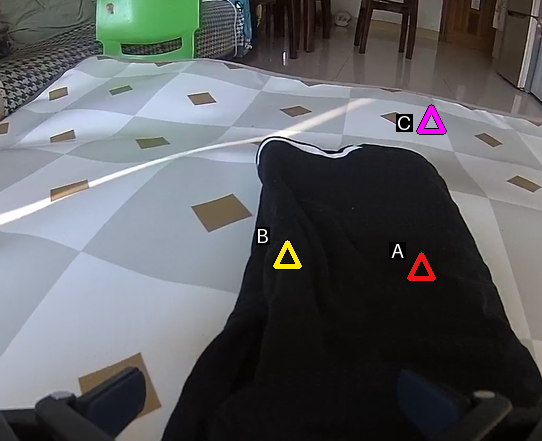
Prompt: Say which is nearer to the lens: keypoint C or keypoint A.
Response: keypoint A

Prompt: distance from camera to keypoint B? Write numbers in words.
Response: twenty-four centimetres

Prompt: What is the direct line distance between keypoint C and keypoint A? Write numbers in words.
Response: forty-nine centimetres

